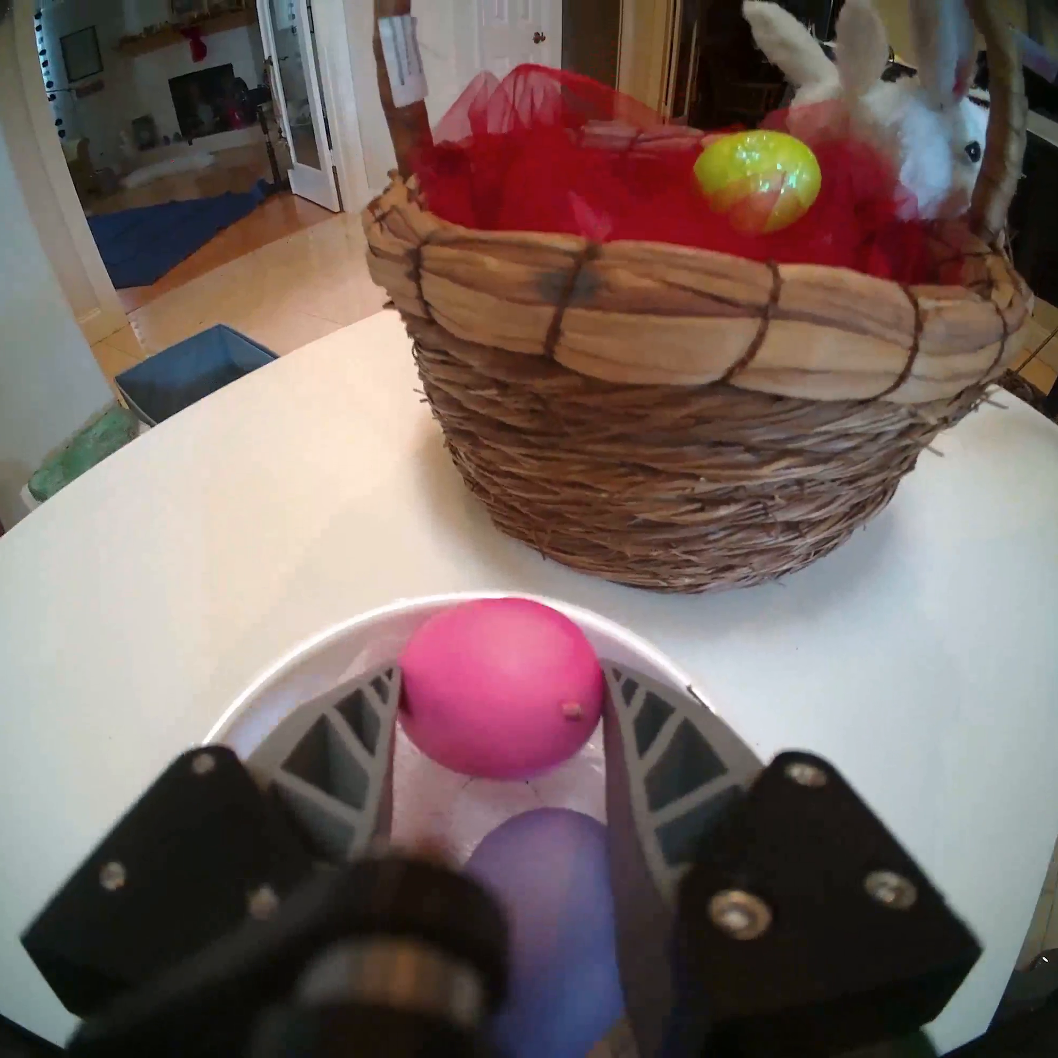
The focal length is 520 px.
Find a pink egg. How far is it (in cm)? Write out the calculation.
Location: (501, 698)
Opposite edges: (498, 598), (503, 781)
Size in the image = √((503 − 498)² + (781 − 598)²) = 183 px
Actual size ≈ 4.1 cm
Distance = focal length × actual size / size in the image = 520 × 4.1 / 183 = 11.7 cm
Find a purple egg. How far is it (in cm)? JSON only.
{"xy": [539, 886], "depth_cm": 9.2}
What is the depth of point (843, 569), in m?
0.209
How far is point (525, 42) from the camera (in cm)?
244.5
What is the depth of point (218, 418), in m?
0.284
